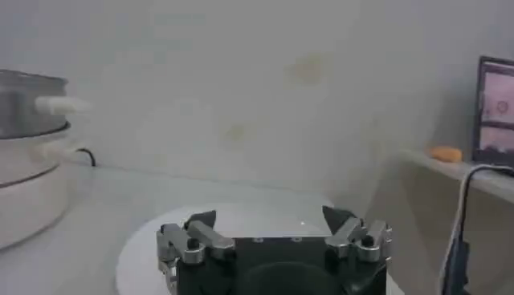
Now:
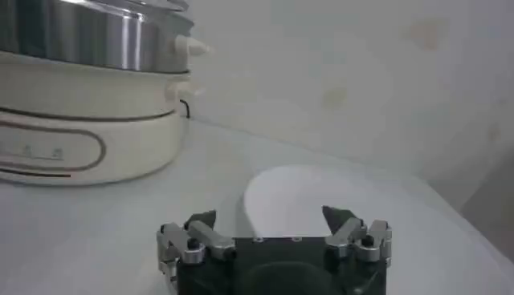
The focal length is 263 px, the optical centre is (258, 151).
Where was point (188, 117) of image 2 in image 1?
[93, 165]
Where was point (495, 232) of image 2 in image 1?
[390, 234]
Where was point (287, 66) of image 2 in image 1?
[188, 107]
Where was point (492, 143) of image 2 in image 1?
[373, 159]
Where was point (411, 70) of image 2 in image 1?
[298, 103]
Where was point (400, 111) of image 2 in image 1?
[295, 139]
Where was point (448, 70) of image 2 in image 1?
[328, 102]
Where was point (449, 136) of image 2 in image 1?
[339, 157]
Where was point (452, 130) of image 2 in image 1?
[341, 151]
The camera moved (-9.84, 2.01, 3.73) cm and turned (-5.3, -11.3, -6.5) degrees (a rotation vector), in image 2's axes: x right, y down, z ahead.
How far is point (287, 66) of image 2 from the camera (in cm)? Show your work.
Match in image 1: (188, 107)
Lens distortion: small
With the camera's turn undone = (188, 107) rotated by (5.3, 11.3, 6.5) degrees = (247, 79)
Parallax in x = 247 - 287 = -40 px
Pixels from centre = 247 - 258 = -11 px
Depth = (focal length * move right - pixels from centre * move ahead) / parallax = (263 * (-9.84) - (-11) * 3.73) / (-40) = (-2587.92 - (-41.03)) / (-40) = -2546.89 / (-40) = 63.7 cm
